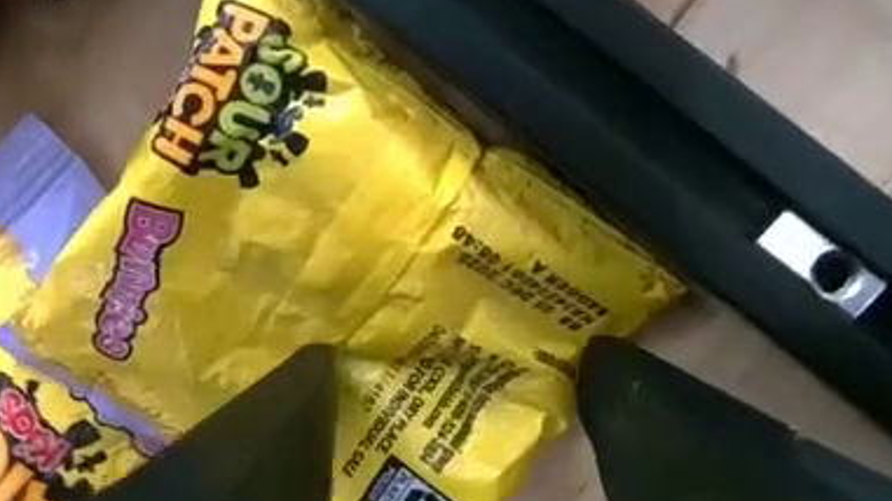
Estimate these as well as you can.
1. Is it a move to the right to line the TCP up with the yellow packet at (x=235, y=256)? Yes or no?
no
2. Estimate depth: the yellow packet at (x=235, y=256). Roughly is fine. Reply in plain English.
The yellow packet at (x=235, y=256) has a depth from the camera of 0.10 metres.
